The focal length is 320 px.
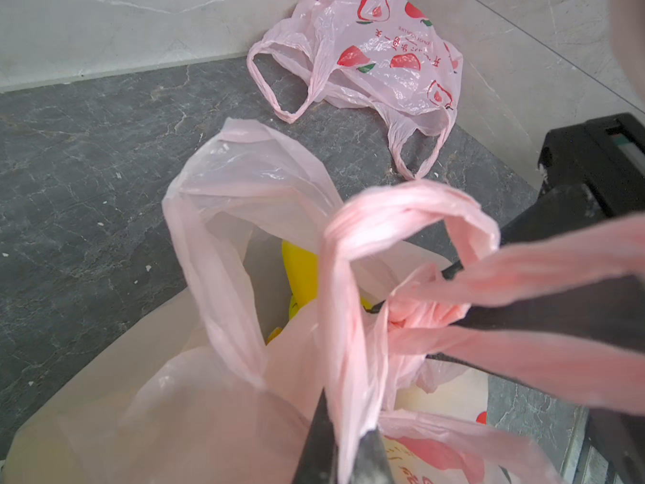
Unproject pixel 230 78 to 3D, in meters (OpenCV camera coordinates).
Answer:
(-0.151, -0.254, 0.528)

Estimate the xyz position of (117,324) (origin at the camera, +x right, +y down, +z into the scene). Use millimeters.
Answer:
(-178, 66, 298)

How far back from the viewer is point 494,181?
22.69 inches

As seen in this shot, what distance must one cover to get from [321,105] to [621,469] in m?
0.55

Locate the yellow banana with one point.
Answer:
(300, 265)

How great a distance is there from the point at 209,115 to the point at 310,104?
0.17m

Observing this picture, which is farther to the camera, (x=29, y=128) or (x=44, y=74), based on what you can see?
(x=44, y=74)

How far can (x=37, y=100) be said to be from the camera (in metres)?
0.41

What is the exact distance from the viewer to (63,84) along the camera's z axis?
429 mm

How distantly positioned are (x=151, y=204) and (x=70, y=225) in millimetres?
73

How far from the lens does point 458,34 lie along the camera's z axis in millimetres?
633

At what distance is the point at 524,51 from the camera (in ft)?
1.85

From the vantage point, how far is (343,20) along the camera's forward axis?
21.73 inches

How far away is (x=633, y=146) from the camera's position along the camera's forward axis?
0.09m

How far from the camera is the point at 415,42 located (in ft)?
1.85

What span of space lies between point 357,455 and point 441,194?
5.8cm

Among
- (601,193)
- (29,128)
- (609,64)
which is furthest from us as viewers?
(609,64)

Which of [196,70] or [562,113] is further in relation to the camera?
[562,113]
